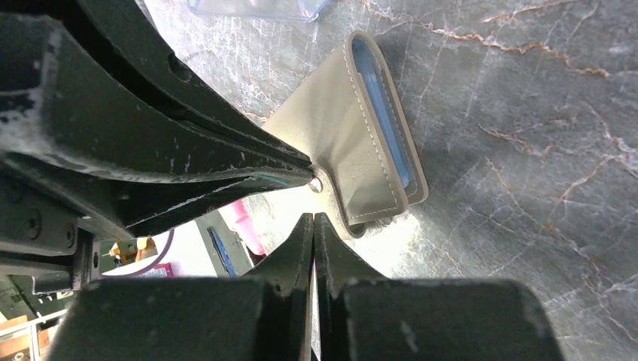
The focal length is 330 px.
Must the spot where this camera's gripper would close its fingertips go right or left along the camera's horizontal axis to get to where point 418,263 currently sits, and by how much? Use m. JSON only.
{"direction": "right", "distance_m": 0.046}

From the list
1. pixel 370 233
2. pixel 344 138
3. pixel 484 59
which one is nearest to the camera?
pixel 484 59

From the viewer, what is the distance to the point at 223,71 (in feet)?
0.928

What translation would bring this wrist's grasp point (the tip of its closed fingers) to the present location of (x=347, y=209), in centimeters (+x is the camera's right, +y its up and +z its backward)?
(1.5, 0.5, 0.3)

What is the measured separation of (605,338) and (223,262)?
1.109 feet

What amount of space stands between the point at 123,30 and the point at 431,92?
3.98 inches

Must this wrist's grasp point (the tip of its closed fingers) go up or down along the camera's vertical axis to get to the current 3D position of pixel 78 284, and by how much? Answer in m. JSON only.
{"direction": "down", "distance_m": 0.018}

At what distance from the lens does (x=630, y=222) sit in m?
0.084

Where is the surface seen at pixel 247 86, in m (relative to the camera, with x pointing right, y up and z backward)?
(-0.054, 0.074, -0.252)

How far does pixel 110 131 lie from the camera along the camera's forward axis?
0.063 meters

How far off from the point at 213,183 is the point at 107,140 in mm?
61

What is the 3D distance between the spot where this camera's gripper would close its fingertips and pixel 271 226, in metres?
0.120

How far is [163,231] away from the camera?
133mm

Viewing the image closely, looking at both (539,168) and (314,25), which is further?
(314,25)

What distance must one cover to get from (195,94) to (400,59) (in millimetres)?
82

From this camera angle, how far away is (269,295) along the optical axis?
37 millimetres

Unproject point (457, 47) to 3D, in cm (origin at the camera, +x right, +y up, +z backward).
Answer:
(4.9, 4.7, -11.2)

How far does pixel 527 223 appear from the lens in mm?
104

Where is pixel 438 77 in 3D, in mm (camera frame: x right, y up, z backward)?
(45, 39, -120)

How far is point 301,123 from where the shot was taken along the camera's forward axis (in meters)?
0.158

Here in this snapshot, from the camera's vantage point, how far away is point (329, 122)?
0.466 feet

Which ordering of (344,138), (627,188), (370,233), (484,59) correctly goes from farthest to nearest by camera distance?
(370,233) > (344,138) > (484,59) > (627,188)

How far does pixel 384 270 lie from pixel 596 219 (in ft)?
0.305

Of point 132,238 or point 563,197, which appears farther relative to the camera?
point 132,238

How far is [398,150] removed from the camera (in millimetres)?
127

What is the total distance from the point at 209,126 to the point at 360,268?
0.063m
